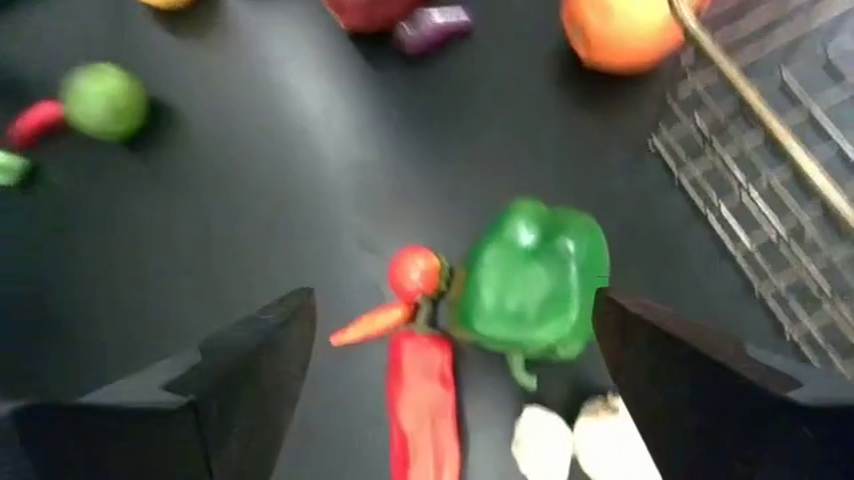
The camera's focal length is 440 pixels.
What is the depth value of the green pepper @ <531, 278> (cm)? Digits only.
19.0
What is the depth value of the orange @ <623, 32> (cm)? Digits only.
22.9
What is the depth value of the small red tomato @ <416, 264> (cm)? Digits only.
24.6
Looking at the wrist feed, should the fingers be moved up or down to point at the orange @ <623, 32>?
up
Would lining up on the small red tomato @ <416, 264> mean heading right? Answer yes or no.
no
How much do the fingers need to go left or right to get in line with the green pepper @ <531, 278> (cm)?
right by 3.6
